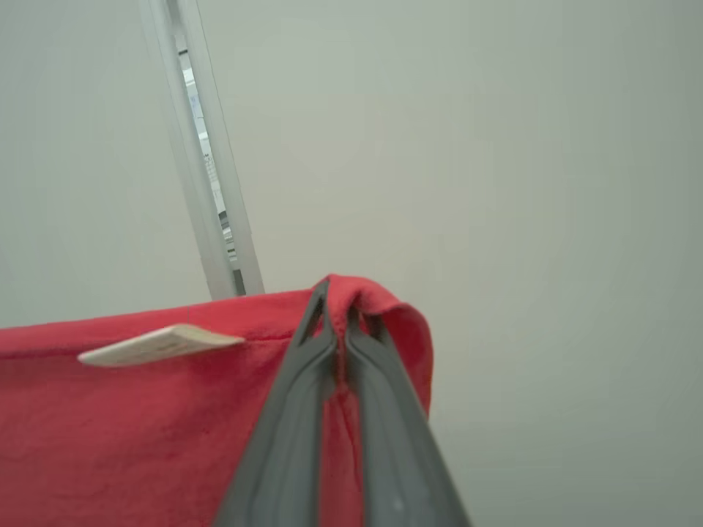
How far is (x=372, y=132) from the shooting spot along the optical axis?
49.6cm

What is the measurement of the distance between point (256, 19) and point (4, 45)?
1.451ft

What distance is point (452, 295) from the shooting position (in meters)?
0.50

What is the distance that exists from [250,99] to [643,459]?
734mm

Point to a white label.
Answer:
(160, 344)

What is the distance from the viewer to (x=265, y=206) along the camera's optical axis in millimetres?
517

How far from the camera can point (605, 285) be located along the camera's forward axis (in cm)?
48.7

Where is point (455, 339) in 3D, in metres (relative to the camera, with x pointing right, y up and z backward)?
(0.141, -0.105, -0.506)

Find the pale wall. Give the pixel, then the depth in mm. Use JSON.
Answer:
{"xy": [555, 182], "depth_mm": 484}

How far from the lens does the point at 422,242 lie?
502 millimetres

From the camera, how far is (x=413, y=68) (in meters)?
0.49

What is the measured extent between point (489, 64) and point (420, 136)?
4.95 inches

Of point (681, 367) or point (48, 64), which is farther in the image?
point (48, 64)

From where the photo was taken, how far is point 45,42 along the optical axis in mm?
529

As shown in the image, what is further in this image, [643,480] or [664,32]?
[643,480]

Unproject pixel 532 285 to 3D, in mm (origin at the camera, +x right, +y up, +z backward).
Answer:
(239, -30, -495)

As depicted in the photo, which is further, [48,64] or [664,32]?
[48,64]

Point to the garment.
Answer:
[79, 424]

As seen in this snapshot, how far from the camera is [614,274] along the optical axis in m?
0.49

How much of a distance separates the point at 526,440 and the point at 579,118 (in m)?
0.43
